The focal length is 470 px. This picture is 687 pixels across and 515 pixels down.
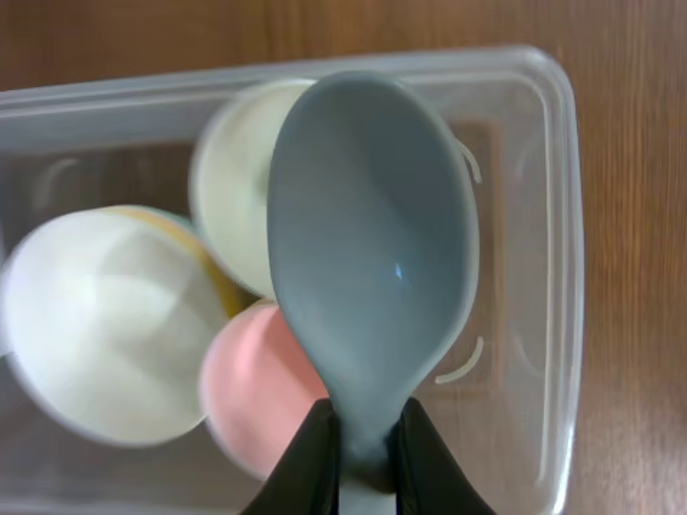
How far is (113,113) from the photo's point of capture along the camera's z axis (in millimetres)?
200

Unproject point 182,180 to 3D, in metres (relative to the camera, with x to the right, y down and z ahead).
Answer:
(-0.096, -0.046, 0.286)

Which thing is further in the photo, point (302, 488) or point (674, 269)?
point (674, 269)

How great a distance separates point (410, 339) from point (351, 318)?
0.012 meters

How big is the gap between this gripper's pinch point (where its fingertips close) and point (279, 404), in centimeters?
10.0

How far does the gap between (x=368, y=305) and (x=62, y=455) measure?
0.243 m

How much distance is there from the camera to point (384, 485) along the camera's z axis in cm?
8.3

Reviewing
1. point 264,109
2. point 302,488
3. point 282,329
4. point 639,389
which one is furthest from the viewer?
point 639,389

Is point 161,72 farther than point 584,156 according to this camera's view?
Yes

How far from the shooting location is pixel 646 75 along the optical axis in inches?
8.91

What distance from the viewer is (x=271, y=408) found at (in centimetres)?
18.8

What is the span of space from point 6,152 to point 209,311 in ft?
0.505

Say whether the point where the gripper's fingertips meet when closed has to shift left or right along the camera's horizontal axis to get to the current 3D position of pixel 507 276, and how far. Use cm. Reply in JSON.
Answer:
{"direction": "right", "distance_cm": 8.8}

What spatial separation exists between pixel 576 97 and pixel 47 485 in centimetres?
33.1

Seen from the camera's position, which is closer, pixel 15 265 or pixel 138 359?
pixel 15 265

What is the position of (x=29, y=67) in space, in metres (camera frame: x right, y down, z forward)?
(-0.189, -0.115, 0.291)

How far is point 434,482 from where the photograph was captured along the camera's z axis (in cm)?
6.0

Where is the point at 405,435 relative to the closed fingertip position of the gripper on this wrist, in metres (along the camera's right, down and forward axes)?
(0.005, -0.005, -0.020)

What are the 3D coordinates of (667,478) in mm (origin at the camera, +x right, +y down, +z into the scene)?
(196, 134, 266)

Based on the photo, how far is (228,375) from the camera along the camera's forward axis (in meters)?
0.187

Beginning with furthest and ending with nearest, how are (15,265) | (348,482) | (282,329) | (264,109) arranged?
(15,265), (282,329), (264,109), (348,482)

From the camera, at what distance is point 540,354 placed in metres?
0.265

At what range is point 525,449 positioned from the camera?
279 millimetres

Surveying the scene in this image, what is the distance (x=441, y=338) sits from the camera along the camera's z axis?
91 millimetres

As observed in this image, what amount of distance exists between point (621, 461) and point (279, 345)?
0.230 m

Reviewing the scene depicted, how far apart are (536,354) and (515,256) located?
60mm

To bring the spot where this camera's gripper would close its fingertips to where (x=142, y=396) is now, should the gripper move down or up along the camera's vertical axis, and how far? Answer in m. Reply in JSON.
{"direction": "down", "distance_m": 0.041}
